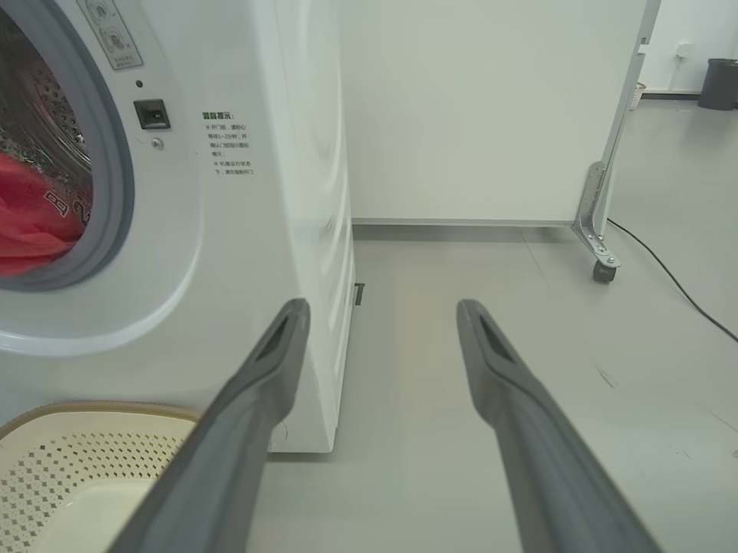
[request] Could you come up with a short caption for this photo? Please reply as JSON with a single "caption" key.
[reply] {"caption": "A gripper faces the gap between a front-loading washer and a white panel on a wheeled stand"}
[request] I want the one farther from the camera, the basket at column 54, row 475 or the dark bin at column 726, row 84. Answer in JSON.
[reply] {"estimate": "dark bin"}
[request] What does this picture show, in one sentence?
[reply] It shows a robot gripper's view of a white washing machine holding red fabric, with a cream basket beneath it and a white panel on a wheeled frame behind.
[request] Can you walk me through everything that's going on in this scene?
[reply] Two grey gripper fingers reach into view over a pale grey floor. On the left is a white front-loading washing machine with red fabric inside its drum, and a cream perforated basket sits below it. Behind them stands a white panel on a metal frame with a wheel, with a black cable on the floor and a dark bin in the far corner.
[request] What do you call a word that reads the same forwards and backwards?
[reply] It is called a palindrome.
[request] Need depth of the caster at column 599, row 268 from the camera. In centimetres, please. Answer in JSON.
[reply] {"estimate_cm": 83.7}
